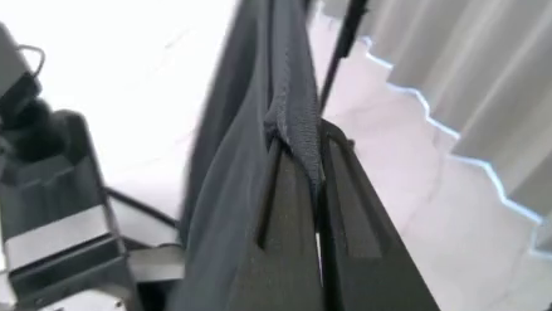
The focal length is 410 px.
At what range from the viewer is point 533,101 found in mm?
1267

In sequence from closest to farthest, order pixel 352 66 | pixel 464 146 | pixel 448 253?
pixel 448 253 < pixel 464 146 < pixel 352 66

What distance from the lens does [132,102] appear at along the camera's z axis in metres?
1.436

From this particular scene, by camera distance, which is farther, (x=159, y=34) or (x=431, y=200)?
(x=159, y=34)

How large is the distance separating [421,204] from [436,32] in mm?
664

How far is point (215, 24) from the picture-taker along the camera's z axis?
5.945ft

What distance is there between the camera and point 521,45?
4.128 feet

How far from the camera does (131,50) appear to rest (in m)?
1.607

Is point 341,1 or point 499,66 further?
point 341,1

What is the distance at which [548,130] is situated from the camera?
48.90 inches

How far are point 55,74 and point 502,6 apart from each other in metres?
1.540

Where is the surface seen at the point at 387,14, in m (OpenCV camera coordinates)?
(0.474, -0.601, 1.714)

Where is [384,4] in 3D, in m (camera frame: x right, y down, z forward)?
(0.464, -0.652, 1.734)

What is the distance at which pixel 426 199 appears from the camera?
4.541 ft

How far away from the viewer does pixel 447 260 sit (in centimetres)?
124.9

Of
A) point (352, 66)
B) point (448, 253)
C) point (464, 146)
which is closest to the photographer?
point (448, 253)

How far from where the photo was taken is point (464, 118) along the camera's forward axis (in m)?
1.530

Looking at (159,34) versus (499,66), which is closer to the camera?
(499,66)

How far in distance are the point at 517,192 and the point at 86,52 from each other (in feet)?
5.433

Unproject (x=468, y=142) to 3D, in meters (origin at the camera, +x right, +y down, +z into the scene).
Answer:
(0.691, -0.046, 1.467)

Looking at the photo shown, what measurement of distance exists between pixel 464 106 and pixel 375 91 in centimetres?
35.7

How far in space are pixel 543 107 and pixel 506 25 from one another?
28.2cm

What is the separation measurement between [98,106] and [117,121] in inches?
4.01
